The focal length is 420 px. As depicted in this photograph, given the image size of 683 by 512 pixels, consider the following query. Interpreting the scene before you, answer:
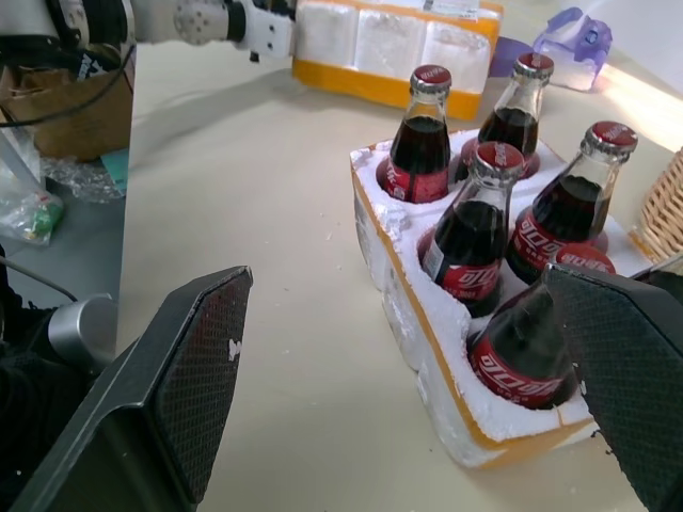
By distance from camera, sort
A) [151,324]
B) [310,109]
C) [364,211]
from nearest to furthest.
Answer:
[151,324] → [364,211] → [310,109]

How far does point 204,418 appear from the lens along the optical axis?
71mm

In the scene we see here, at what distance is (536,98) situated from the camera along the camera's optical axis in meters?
0.314

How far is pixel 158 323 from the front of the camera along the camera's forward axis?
0.071 metres

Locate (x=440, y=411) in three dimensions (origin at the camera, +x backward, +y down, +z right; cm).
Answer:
(-26.9, 10.0, 6.6)

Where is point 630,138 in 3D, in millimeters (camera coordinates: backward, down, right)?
(-240, -68, 169)

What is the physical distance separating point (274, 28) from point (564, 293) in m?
0.508

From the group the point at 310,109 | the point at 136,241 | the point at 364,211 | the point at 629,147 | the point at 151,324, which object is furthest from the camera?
the point at 310,109

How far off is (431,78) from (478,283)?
0.459 feet

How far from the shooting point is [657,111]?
1.880ft

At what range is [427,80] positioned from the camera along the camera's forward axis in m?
0.279

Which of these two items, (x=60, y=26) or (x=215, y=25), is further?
(x=215, y=25)

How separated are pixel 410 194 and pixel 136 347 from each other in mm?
277

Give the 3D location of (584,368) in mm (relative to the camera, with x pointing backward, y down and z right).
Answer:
(-86, 23, 51)

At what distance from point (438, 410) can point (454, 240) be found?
11.1 cm

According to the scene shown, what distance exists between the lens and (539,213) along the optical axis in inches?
10.97

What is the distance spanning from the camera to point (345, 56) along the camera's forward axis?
0.523m

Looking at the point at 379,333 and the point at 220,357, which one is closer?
the point at 220,357

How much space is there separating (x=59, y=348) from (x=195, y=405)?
0.495 meters

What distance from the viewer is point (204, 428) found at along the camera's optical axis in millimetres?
71

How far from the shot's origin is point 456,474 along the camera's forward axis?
280 mm

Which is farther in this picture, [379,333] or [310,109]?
[310,109]

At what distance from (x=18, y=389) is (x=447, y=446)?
0.370 metres
